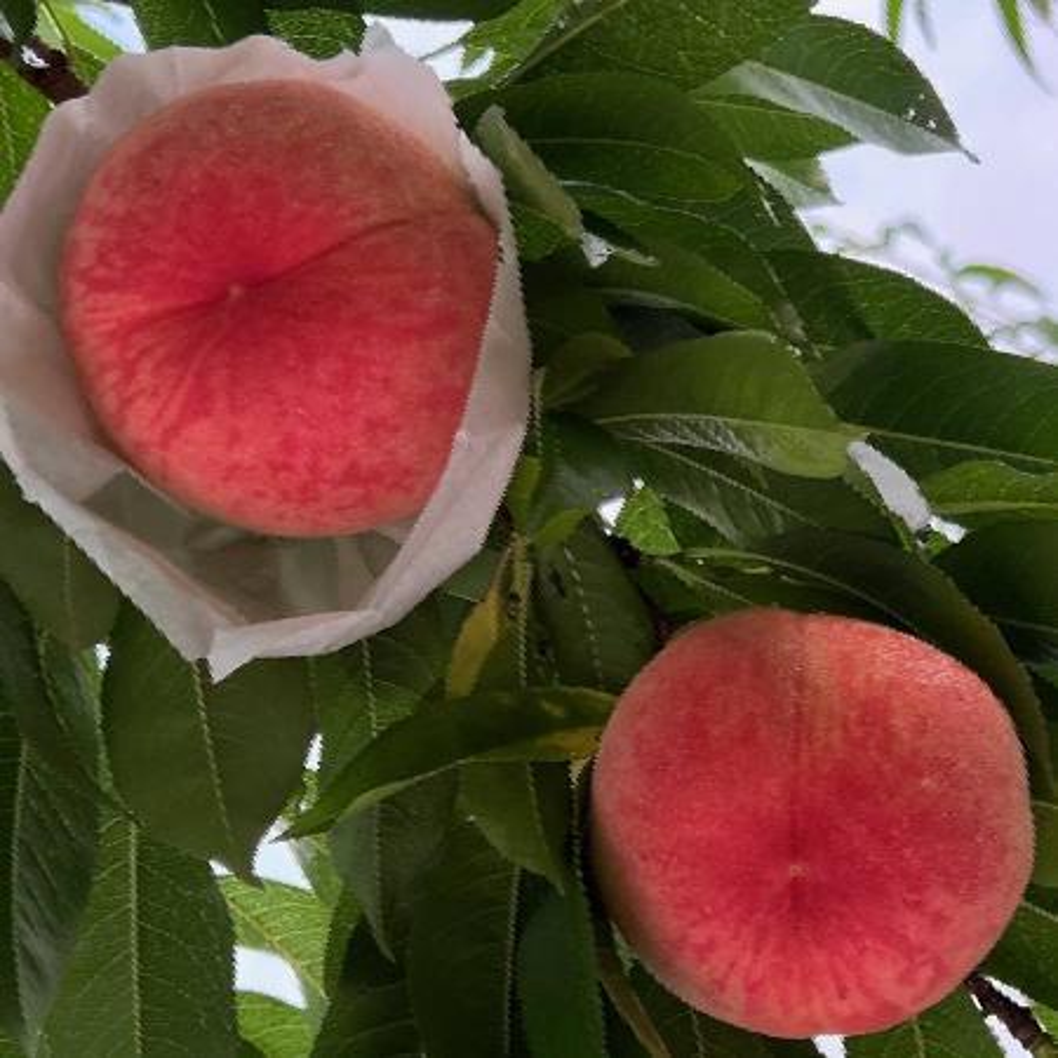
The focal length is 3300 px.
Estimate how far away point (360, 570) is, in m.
0.64
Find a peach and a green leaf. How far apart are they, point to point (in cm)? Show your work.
Peach: pixel (278, 306), depth ≈ 58.1 cm
Green leaf: pixel (351, 727), depth ≈ 66.7 cm
Offset across the image ≈ 8.0 cm
Depth offset = 66.7 − 58.1 = 8.6 cm
Straight-line distance = √(offset across the image² + depth offset²) = √(8.0² + 8.6²) = 11.7 cm
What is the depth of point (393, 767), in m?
0.59
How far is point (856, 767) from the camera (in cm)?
57.4
